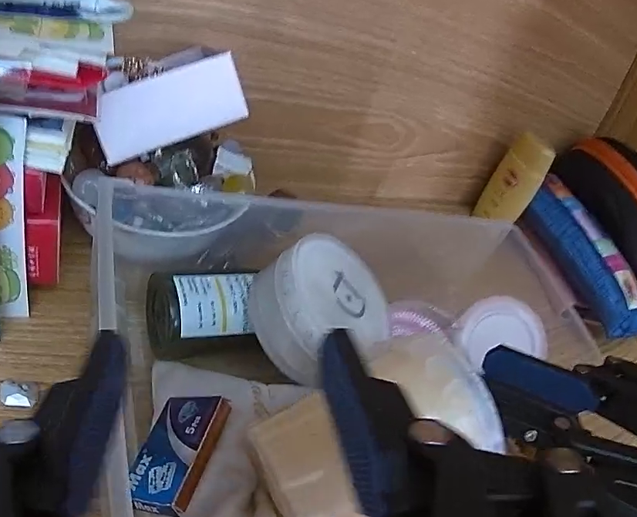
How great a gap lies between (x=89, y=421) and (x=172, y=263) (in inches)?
5.84

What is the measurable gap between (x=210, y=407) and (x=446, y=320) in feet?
0.481

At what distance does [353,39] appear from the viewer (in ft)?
0.959

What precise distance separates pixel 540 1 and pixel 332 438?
14.61 inches

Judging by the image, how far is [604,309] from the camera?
346 millimetres

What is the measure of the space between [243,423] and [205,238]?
3.67 inches

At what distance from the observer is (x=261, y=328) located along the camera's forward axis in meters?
0.196

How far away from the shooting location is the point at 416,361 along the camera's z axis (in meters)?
0.142

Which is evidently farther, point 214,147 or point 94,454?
point 214,147

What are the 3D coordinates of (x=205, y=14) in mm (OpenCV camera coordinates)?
(-61, -142, 243)

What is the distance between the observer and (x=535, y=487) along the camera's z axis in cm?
7.5

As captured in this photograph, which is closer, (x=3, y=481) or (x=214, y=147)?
(x=3, y=481)

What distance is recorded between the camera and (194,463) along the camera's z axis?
146 mm

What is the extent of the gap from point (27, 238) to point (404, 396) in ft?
0.564

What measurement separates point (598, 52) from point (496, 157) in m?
0.161

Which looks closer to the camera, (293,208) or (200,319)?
(200,319)

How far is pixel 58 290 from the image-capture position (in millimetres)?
221

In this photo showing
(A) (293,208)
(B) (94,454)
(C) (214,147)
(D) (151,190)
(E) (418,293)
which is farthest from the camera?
(E) (418,293)

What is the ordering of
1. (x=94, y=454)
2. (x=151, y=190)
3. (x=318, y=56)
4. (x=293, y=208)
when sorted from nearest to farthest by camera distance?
(x=94, y=454)
(x=151, y=190)
(x=293, y=208)
(x=318, y=56)

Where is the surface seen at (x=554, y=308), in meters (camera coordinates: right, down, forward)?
(0.148, 0.033, 0.268)

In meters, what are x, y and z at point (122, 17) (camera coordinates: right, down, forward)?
(-0.072, -0.093, 0.153)

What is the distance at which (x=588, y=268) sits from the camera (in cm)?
36.4

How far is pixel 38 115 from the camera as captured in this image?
14.2 centimetres
